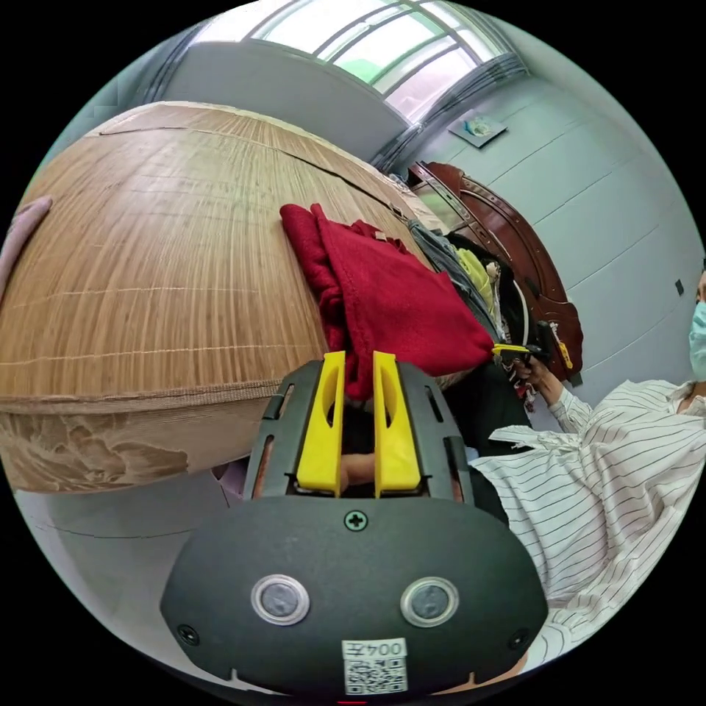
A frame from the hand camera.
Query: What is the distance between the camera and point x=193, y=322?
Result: Somewhere near 17 cm.
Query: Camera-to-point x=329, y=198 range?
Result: Estimated at 52 cm.
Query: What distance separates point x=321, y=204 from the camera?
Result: Estimated at 47 cm.
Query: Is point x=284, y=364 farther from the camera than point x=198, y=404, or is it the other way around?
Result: Point x=284, y=364 is deeper.
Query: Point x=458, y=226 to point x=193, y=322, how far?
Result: 205 cm
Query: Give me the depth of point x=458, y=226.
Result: Somewhere near 149 cm.
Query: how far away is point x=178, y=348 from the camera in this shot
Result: Somewhere near 15 cm.
